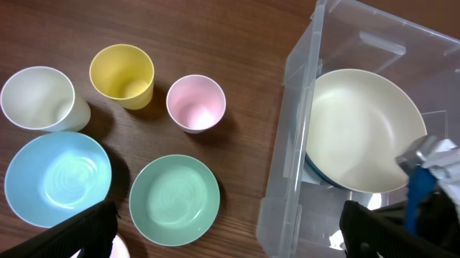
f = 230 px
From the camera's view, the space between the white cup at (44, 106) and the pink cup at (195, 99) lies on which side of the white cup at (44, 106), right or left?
right
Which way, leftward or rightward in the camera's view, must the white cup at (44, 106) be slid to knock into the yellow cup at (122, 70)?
rightward
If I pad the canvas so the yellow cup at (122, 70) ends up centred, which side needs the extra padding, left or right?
left
